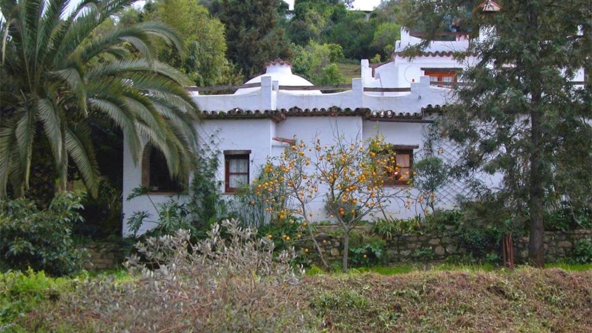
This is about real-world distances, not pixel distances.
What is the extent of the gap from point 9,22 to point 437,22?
26.1ft

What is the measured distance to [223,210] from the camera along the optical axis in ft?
48.7

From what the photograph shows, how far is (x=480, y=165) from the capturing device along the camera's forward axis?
490 inches

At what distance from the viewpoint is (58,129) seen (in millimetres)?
12773

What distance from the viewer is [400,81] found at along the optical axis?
75.7ft

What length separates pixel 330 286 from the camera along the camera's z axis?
8.55 meters

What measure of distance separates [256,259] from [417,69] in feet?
59.5

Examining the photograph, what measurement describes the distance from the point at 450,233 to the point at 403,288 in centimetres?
577

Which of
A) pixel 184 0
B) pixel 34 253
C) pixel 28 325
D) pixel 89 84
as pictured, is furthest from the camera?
pixel 184 0

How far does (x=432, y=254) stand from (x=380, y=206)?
1973mm

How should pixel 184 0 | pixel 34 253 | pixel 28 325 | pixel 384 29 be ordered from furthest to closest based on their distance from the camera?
pixel 384 29 > pixel 184 0 > pixel 34 253 > pixel 28 325

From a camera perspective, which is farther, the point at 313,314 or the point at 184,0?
the point at 184,0

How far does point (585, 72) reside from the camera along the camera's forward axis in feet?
39.3

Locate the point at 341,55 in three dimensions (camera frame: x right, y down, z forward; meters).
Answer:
(3.17, -7.62, 47.16)

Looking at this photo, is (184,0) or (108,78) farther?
(184,0)

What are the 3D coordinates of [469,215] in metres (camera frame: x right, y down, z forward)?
(3.10, 0.89, 12.27)

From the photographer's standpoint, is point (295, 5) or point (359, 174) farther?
point (295, 5)

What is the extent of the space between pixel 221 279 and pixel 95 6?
9271mm

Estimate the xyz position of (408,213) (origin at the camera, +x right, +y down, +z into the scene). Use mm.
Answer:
(2529, 1047, 15398)

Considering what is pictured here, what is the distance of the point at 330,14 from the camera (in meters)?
54.3

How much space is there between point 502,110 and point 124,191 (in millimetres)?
8703

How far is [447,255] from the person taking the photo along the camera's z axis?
14.0m

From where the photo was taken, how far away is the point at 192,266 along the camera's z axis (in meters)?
5.99
